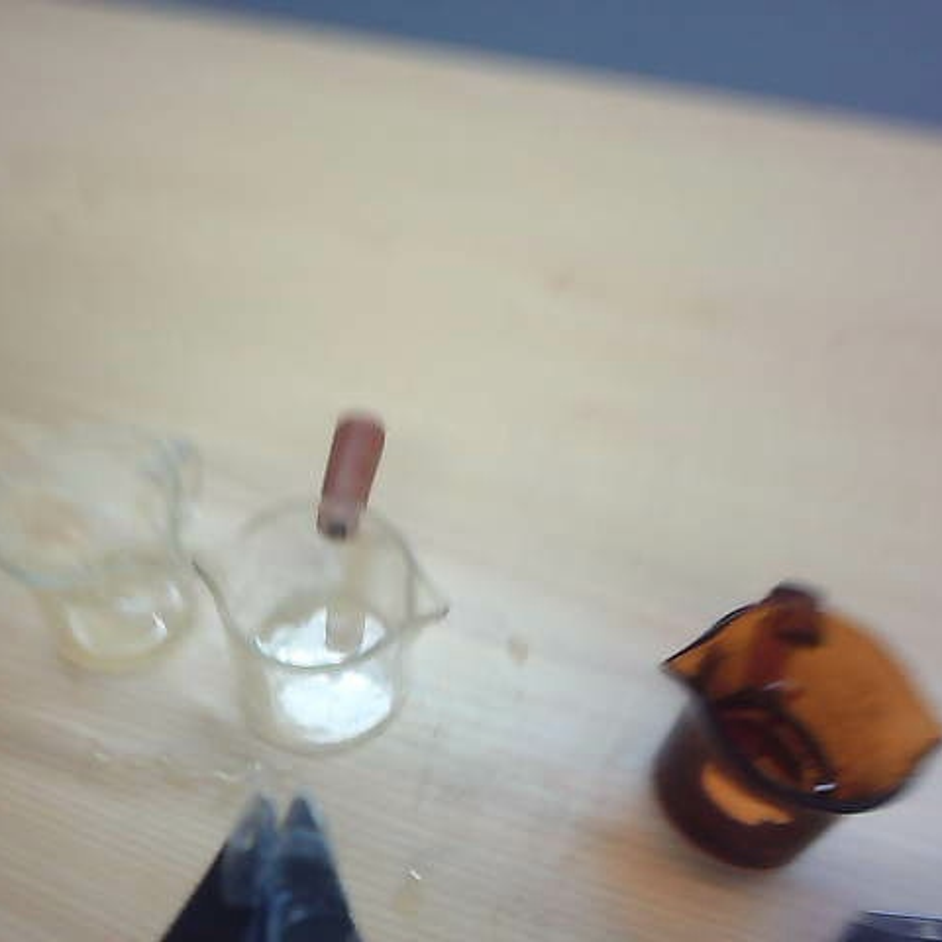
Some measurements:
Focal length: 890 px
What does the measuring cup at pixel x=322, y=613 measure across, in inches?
2.9 inches
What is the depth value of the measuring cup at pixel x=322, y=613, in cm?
32.0 centimeters
